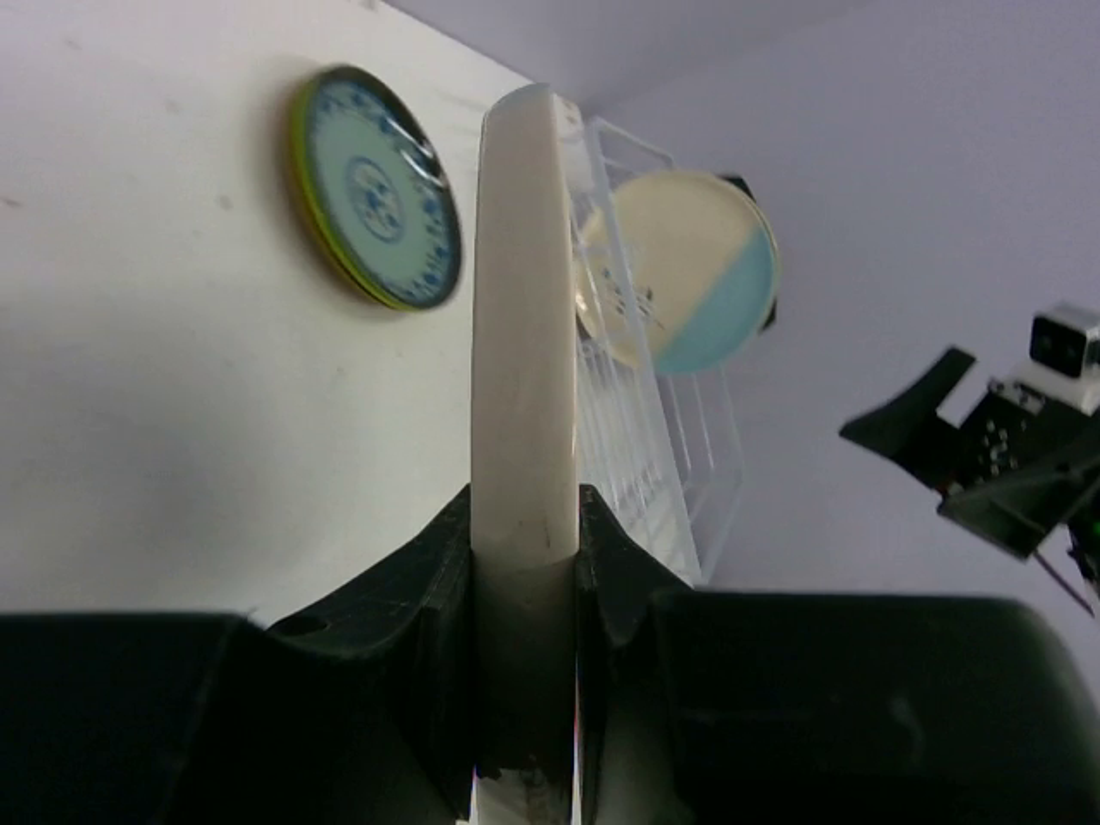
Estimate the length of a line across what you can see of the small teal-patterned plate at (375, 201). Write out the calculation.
Physical size: about 14.2 cm
Edges: (320, 76), (427, 308)
Size in the image = sqrt((427 - 320)^2 + (308 - 76)^2) = 255 px
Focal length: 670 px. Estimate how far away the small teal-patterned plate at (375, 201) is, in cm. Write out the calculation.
Depth = focal length * physical size / size in the image = 670 * 14.2 / 255 = 37.3 cm
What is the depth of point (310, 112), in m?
0.356
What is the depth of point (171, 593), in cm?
26.9
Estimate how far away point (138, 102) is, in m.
0.293
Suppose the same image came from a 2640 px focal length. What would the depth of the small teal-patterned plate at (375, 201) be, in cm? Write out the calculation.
Depth = focal length * physical size / size in the image = 2640 * 14.2 / 255 = 147.0 cm
